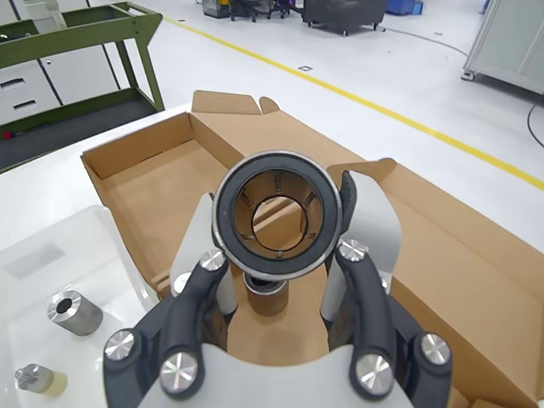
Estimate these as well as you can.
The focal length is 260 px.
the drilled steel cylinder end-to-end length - 6.3 cm.
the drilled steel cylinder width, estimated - 4.3 cm.
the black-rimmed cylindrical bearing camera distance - 35.6 cm.
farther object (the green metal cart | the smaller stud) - The green metal cart.
